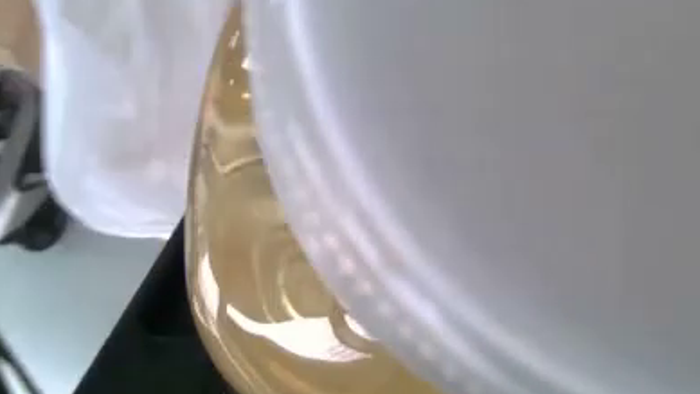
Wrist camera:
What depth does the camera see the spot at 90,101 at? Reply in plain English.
Looking through the camera, the spot at 90,101 is about 0.355 m away.
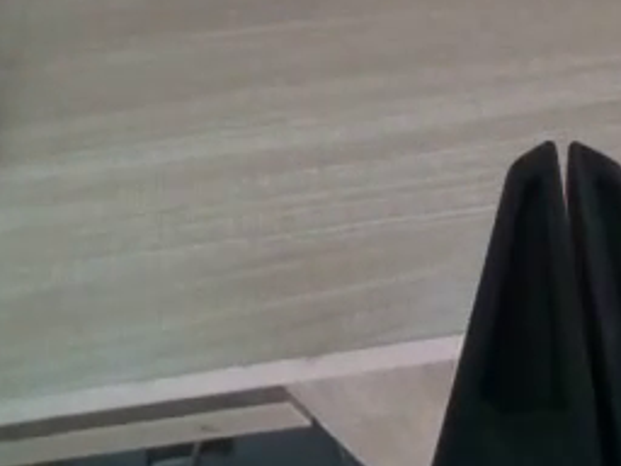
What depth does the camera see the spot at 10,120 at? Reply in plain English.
Looking through the camera, the spot at 10,120 is about 0.463 m away.
